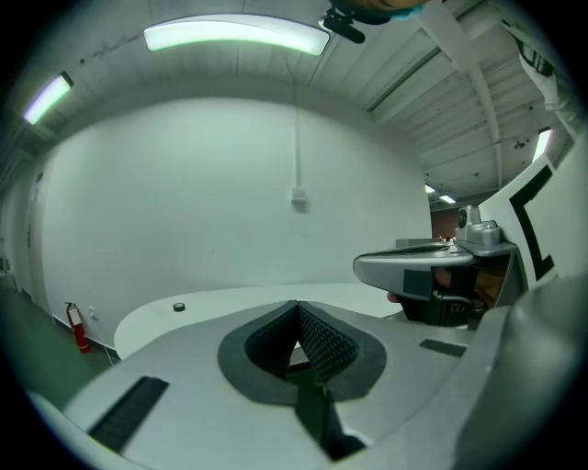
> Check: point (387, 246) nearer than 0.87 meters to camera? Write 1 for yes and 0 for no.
0
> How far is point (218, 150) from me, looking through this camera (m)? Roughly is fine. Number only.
0.76
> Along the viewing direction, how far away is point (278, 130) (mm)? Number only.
886
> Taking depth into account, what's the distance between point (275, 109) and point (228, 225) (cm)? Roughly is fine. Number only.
98
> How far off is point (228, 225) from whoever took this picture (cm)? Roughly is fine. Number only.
77
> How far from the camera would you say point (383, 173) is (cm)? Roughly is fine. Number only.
120
